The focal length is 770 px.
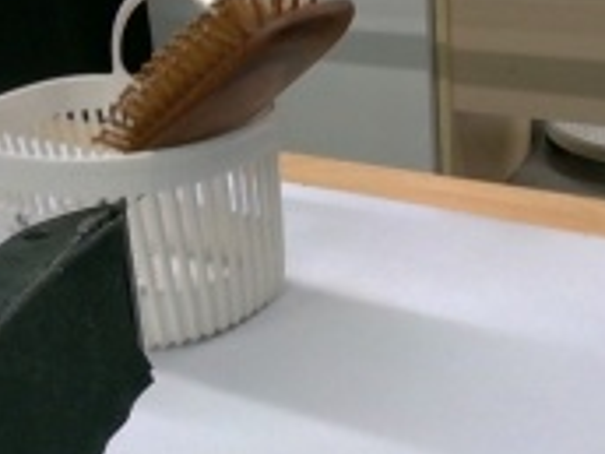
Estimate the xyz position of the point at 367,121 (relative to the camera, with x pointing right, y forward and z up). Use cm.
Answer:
(14.9, 168.9, 23.5)

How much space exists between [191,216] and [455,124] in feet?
4.43

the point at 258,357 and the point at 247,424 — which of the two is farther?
the point at 258,357

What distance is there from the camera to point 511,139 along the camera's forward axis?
1.95 metres

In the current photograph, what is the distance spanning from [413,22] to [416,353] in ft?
4.23

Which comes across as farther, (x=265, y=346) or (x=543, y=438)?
(x=265, y=346)

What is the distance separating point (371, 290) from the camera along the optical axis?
0.41m

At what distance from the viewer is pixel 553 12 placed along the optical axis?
4.528 ft

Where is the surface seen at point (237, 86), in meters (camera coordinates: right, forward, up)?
(-0.024, 0.304, 0.055)

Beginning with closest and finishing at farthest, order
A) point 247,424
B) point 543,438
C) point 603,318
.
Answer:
point 543,438 → point 247,424 → point 603,318

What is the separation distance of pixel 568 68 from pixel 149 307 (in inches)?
49.26

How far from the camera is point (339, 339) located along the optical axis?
1.210 feet

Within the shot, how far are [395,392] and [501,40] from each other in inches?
50.10

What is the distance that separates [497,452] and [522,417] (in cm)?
2.2

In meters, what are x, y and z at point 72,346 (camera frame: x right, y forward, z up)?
(-0.023, 0.084, -0.012)

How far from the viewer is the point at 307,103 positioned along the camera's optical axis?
1.75m

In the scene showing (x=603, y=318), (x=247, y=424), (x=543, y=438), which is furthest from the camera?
(x=603, y=318)

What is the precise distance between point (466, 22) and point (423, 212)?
1116 mm

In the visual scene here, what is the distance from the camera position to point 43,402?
0.08 meters

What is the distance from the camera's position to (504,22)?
4.747 feet

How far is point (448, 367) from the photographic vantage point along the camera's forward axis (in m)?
0.34

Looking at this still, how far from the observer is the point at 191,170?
1.116ft
